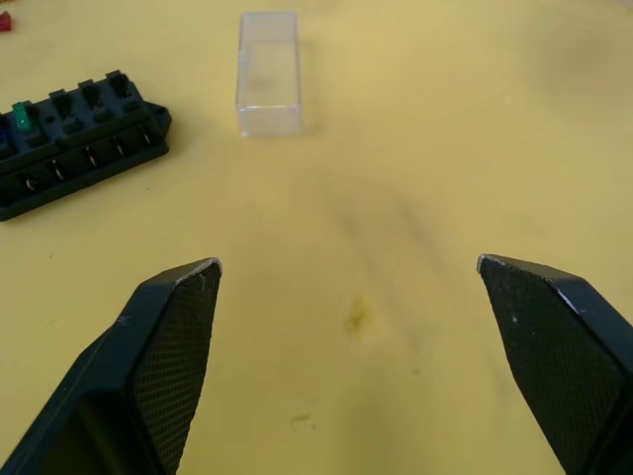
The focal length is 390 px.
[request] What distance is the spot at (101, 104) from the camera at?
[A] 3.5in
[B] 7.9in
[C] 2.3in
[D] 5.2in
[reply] [B] 7.9in
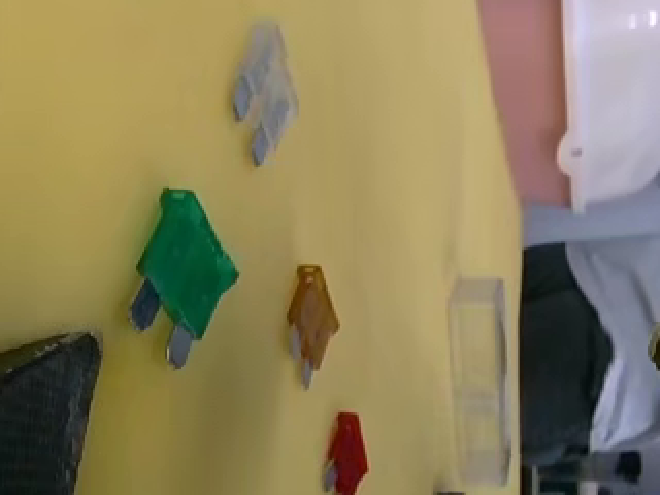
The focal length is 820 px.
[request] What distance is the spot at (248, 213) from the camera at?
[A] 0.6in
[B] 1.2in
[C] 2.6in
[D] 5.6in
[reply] [D] 5.6in
